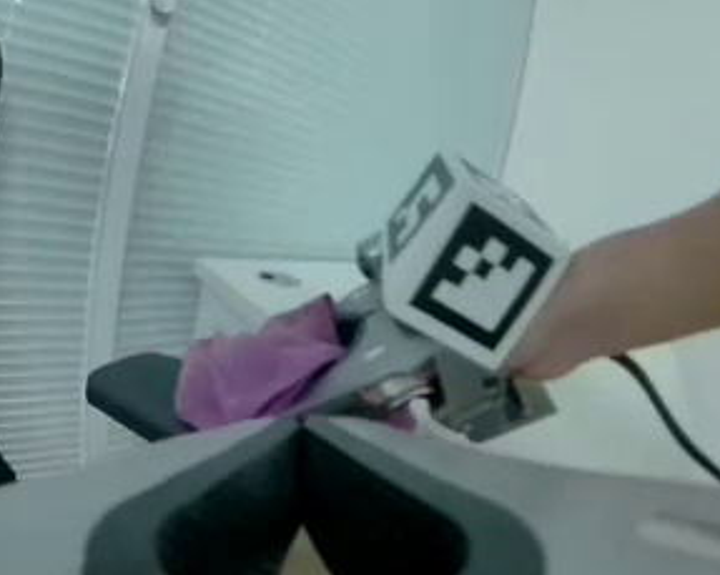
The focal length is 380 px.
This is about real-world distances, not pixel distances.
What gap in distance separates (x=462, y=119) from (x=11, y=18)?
986 mm

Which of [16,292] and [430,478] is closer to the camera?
[430,478]

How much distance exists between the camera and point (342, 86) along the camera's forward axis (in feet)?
2.071

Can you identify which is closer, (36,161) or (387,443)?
(387,443)

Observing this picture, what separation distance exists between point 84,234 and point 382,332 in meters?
0.438

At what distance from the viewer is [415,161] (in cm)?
86.5

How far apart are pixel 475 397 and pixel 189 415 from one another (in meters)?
0.172

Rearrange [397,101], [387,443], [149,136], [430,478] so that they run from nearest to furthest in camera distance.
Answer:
[430,478]
[387,443]
[149,136]
[397,101]

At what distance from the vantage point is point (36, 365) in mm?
426

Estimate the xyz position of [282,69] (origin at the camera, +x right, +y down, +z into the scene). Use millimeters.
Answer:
(-115, -349, 532)

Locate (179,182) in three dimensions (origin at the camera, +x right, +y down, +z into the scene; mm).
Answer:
(-257, -149, 485)

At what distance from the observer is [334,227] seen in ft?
2.452

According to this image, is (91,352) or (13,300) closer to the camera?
(13,300)

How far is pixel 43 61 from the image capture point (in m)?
0.297

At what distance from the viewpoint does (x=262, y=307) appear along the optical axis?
0.428 meters

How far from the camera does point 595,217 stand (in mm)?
1108

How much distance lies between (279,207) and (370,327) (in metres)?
0.459

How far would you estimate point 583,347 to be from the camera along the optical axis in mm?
201

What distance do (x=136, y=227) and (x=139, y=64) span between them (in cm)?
22.5

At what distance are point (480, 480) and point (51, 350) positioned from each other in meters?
0.589

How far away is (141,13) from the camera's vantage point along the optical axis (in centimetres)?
35.2

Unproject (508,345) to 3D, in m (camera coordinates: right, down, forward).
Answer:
(0.070, 0.028, 0.181)

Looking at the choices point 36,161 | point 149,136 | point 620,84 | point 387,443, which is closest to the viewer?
point 387,443
